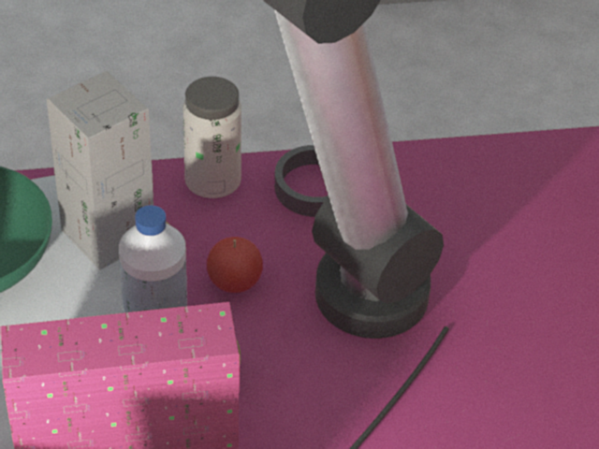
For this image, is the camera closer to point (247, 127) or not, when compared with the bottle near (153, 264)?
=> no
From where this photo was taken, how far away is the box near (100, 164)? Give it in centimeters.
=> 159 cm
Can you tell if the jar near (212, 137) is closer to the camera than point (311, 103)?
=> no
